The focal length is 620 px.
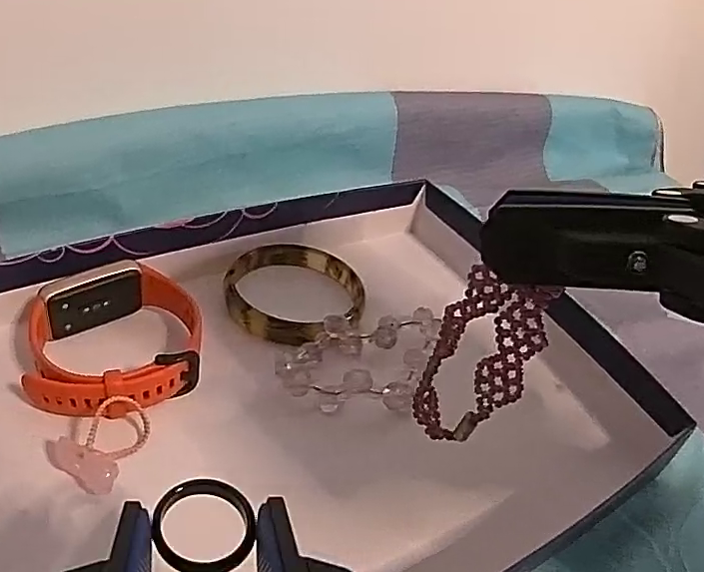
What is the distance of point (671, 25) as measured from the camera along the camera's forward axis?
561mm

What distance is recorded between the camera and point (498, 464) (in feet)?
0.721

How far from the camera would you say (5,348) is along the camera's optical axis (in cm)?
21.1

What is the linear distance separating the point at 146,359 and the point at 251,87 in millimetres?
193

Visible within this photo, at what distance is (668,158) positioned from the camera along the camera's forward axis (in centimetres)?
70.4

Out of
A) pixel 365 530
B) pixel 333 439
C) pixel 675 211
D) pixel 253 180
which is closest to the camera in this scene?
pixel 675 211

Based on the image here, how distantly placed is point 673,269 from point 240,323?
0.176 meters

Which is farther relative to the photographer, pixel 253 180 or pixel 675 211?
pixel 253 180

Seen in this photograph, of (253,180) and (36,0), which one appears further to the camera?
(253,180)

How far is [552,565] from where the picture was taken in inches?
7.43

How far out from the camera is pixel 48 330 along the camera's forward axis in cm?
21.5

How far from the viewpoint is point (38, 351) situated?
0.193m

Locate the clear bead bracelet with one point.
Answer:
(345, 369)

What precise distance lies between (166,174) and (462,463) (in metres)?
0.215

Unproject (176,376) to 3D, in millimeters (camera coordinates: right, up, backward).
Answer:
(-61, -31, -205)

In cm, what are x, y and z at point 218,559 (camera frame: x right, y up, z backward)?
(-2.8, -6.0, -12.3)

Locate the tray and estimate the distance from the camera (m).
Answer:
(634, 418), 0.238 m

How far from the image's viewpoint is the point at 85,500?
17.0 cm

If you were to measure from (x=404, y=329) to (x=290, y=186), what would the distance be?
146 mm
